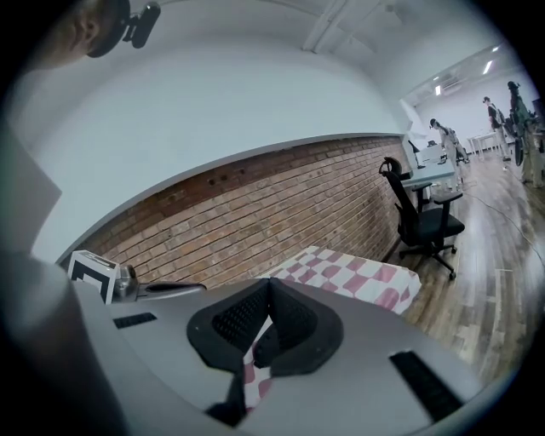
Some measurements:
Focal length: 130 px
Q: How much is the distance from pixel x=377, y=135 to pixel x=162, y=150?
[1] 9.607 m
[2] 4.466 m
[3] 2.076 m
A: 3
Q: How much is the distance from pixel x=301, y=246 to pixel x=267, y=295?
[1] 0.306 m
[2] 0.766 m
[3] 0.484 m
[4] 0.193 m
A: 2
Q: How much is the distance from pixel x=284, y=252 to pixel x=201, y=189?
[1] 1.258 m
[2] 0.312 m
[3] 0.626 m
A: 3
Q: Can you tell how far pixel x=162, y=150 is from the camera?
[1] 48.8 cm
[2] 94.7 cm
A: 1
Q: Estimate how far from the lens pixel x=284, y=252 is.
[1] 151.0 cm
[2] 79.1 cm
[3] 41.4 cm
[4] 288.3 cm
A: 2
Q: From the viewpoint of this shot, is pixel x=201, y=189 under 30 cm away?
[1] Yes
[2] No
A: 2
